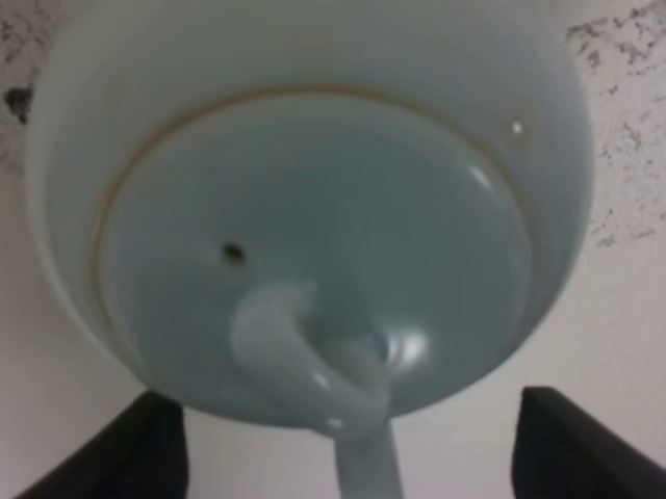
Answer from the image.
Q1. Under 7cm from the camera, pixel (2, 288)?
(A) No
(B) Yes
A1. A

Q2. How far does pixel (35, 64) sit from pixel (332, 305)?
(A) 14cm
(B) 10cm
A2. B

Q3. Depth check: which is nearer the camera, pixel (476, 426) or pixel (44, 31)?
(A) pixel (44, 31)
(B) pixel (476, 426)
A3. A

Q4. Which would the camera see as farther away: pixel (158, 206) or pixel (35, 64)?
(A) pixel (35, 64)
(B) pixel (158, 206)
A4. A

Q5. Could you estimate how far pixel (228, 264) is from the camera?
(A) 12cm
(B) 6cm
A5. B

Q6. depth from camera for pixel (332, 305)
(A) 7cm
(B) 2cm
(C) 4cm
A6. A

Q7. Tell me how far it is between pixel (476, 426) and pixel (2, 288).
(A) 15cm
(B) 10cm
(C) 31cm
(D) 21cm
A7. A

